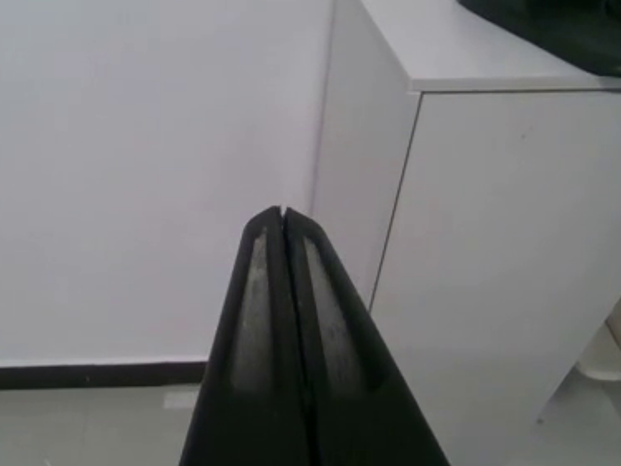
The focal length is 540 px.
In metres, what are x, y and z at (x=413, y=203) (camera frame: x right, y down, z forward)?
(0.067, -0.020, 0.380)

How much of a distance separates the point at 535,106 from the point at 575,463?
0.60 m

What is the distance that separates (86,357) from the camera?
838 millimetres

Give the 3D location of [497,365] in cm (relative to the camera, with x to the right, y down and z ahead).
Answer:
(17.4, 12.6, 53.7)

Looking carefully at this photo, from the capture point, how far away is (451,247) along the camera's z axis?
0.42m

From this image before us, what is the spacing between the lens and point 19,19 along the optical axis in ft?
1.63

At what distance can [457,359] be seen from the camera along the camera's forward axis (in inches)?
20.50

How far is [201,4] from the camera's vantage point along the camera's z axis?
520 millimetres

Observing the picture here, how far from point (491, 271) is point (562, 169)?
95mm

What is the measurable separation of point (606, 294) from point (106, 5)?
0.51m

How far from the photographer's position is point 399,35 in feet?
1.24

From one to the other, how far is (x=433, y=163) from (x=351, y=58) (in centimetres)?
15.4

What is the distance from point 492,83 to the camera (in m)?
0.33

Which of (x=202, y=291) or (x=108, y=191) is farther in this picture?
(x=202, y=291)

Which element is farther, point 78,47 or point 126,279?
point 126,279

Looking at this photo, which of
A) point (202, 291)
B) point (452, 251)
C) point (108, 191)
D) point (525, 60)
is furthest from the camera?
point (202, 291)

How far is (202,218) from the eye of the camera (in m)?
0.68

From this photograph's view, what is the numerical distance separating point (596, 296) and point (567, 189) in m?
0.14

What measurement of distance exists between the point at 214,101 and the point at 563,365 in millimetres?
437

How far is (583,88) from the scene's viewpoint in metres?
0.35

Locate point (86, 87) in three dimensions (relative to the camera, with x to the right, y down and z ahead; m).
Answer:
(-0.234, -0.153, 0.550)

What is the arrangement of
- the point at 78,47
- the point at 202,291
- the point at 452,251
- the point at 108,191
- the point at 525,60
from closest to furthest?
the point at 525,60 → the point at 452,251 → the point at 78,47 → the point at 108,191 → the point at 202,291

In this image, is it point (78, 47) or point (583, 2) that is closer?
point (583, 2)
